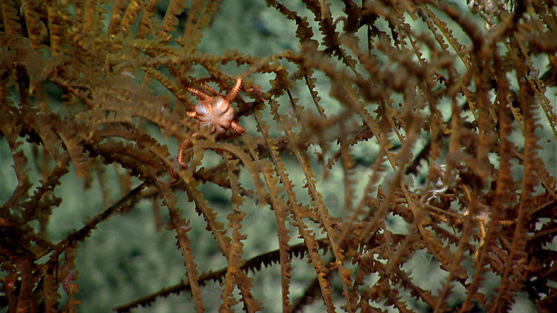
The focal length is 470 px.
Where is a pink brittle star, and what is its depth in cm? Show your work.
Pixel: (210, 117)
Endpoints: (170, 183), (239, 78)
Span in pixels = sqrt((239 - 170)^2 + (183 - 78)^2) = 126 px
True span: about 5.5 cm
Depth = focal length * true span / span in pixels = 470 * 5.5 / 126 = 20.5 cm
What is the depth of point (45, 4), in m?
0.200
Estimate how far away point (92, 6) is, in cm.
20.0
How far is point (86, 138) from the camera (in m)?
0.172
